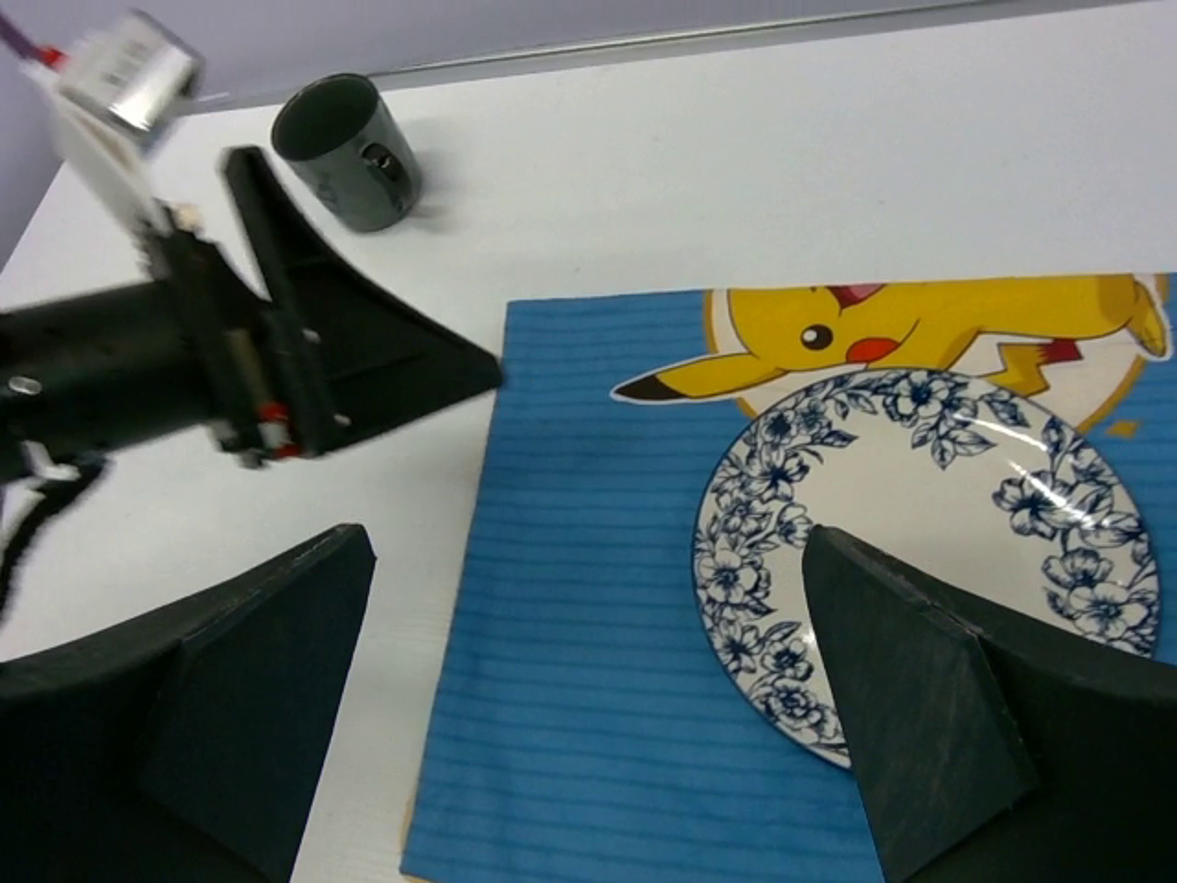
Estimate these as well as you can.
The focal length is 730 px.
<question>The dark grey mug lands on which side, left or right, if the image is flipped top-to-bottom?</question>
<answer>Left.</answer>
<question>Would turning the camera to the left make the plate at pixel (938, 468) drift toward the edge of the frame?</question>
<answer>Yes.</answer>
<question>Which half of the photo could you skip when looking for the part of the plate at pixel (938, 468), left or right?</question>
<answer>Left.</answer>
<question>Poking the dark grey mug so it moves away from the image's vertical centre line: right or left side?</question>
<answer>Right.</answer>
